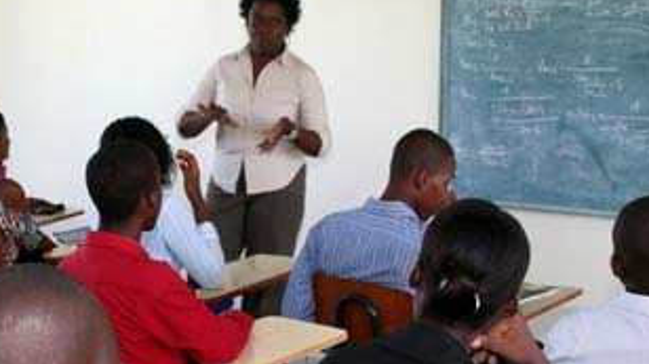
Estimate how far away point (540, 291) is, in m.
4.293
